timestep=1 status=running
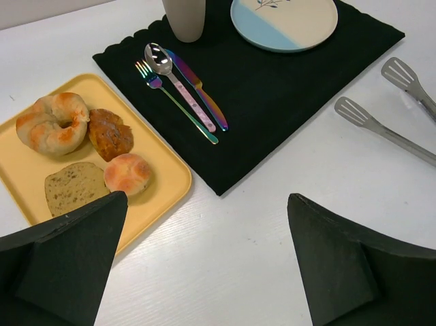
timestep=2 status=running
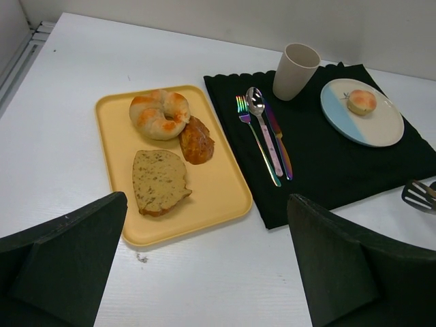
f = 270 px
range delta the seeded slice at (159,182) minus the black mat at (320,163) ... -101 millimetres
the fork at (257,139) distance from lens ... 522 millimetres
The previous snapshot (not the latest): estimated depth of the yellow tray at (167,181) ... 397 millimetres
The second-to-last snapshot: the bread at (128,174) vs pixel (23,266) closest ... pixel (23,266)
